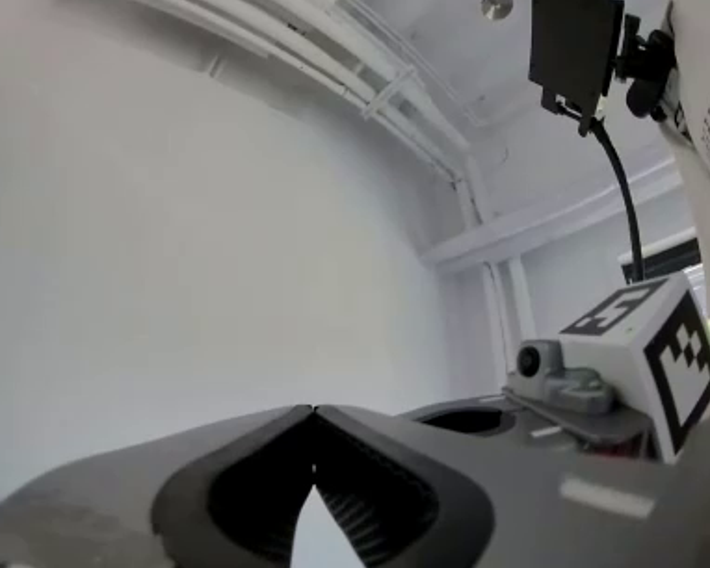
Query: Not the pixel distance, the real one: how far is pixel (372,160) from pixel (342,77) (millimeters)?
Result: 649 mm.
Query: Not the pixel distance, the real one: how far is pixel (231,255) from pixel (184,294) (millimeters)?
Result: 245 mm.
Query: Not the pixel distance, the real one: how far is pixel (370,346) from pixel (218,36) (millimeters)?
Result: 2073 mm.
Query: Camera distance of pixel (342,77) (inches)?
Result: 53 in.
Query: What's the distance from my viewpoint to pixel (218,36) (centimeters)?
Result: 122 cm.
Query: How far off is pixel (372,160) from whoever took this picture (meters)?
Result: 1.90 m.
